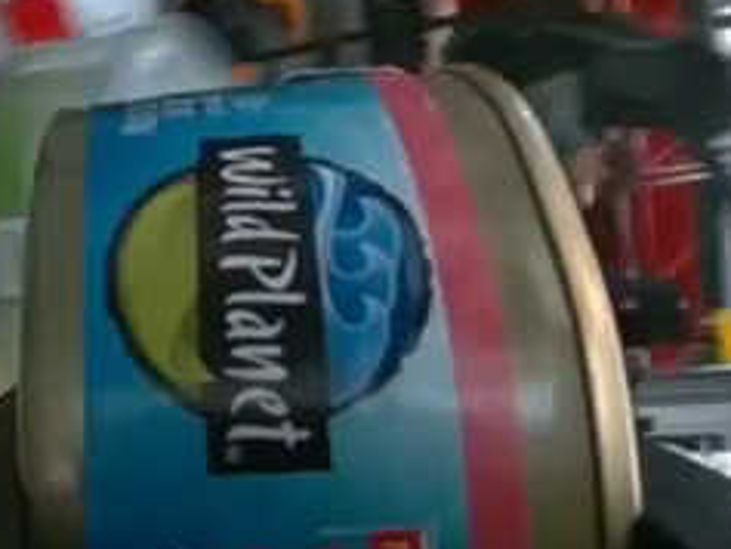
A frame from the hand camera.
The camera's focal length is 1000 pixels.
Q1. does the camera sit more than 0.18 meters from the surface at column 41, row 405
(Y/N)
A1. N

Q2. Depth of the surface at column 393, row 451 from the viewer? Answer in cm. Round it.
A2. Its depth is about 7 centimeters.

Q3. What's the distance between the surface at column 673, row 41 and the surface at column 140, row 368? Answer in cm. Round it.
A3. 50 centimeters or so.

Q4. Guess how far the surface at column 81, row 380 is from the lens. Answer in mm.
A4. It's roughly 73 millimeters from the lens.

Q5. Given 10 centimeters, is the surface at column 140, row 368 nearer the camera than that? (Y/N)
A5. Y

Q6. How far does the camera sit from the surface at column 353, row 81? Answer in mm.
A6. Maybe 95 millimeters.

